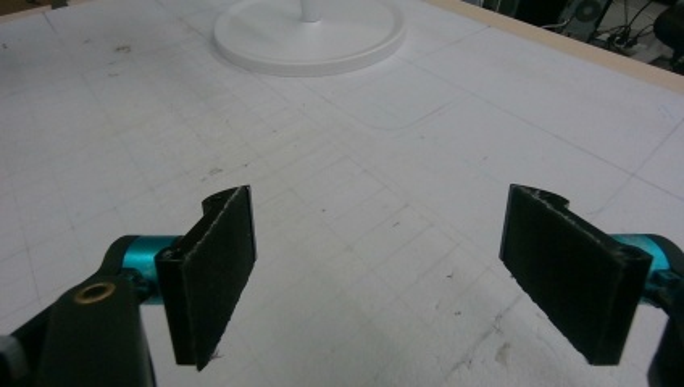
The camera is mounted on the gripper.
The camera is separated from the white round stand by 35.7 cm.
